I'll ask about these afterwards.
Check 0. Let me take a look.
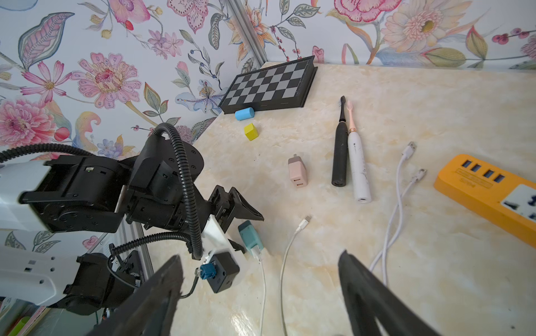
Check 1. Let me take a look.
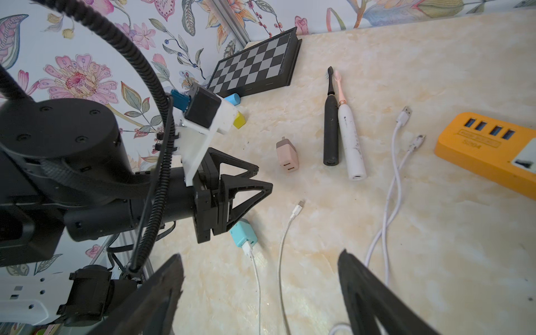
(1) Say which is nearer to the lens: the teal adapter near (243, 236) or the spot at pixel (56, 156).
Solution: the spot at pixel (56, 156)
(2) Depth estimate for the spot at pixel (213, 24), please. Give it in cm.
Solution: 67.3 cm
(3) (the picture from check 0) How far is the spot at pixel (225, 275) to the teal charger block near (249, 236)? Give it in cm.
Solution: 11.4 cm
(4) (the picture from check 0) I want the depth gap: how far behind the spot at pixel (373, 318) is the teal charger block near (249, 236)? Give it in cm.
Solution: 25.4 cm
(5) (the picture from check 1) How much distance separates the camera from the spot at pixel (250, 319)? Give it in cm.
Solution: 28.7 cm
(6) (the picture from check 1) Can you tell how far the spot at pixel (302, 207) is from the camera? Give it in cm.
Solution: 31.9 cm
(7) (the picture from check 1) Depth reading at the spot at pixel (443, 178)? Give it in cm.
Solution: 23.6 cm
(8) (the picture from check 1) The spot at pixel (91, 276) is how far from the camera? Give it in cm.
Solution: 36.1 cm
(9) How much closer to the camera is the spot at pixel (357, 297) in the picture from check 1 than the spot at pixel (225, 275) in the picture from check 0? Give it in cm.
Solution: 13.8 cm
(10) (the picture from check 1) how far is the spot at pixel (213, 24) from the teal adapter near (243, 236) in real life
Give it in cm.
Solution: 69.4 cm
